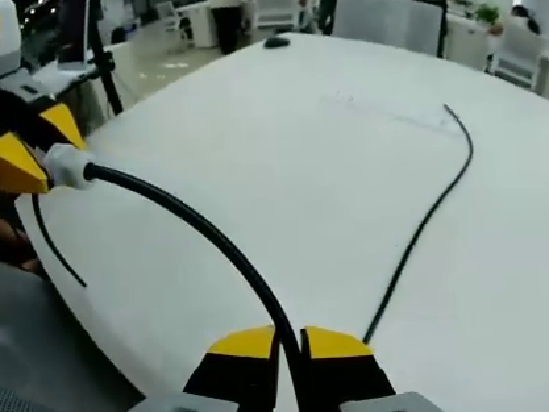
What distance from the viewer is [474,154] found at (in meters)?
0.395

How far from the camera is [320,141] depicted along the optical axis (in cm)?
44.2

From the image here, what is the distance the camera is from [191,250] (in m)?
0.310

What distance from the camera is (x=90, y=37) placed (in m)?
0.522

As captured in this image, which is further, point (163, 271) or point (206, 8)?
point (206, 8)

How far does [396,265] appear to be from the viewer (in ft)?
0.901

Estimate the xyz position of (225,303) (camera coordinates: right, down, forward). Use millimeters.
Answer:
(-48, 97, 262)

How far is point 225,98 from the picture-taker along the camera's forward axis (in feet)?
1.945

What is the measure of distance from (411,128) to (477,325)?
1.211 ft

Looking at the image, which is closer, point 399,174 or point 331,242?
point 331,242

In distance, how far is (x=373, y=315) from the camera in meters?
0.240

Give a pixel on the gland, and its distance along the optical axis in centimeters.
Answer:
(67, 173), 10.8 centimeters

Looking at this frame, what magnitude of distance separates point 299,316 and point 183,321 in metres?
0.113

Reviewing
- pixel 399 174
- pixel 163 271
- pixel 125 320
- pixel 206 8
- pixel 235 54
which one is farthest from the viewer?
pixel 206 8

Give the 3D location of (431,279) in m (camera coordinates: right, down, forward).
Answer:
(0.165, 0.080, 0.255)

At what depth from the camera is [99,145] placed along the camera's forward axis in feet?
1.678

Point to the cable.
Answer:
[216,242]

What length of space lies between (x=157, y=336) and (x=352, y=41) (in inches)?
44.42

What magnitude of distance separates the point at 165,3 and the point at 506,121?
454.3 cm
